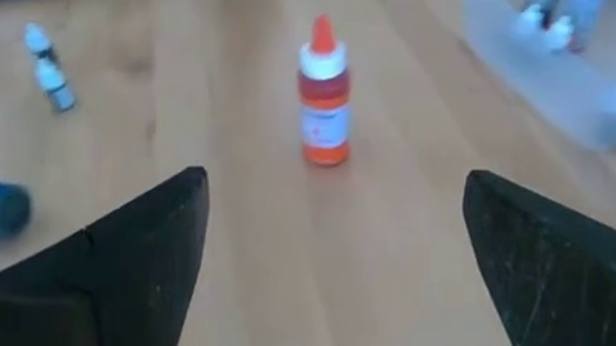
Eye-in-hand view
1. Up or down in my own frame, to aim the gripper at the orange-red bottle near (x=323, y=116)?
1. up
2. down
2. down
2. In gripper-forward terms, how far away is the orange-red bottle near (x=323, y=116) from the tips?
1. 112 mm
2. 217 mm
2. 217 mm
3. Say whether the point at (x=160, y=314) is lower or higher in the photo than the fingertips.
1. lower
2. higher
1. lower
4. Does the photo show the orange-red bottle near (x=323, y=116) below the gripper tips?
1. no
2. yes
1. no
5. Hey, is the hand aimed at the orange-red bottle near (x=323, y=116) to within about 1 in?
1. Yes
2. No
2. No
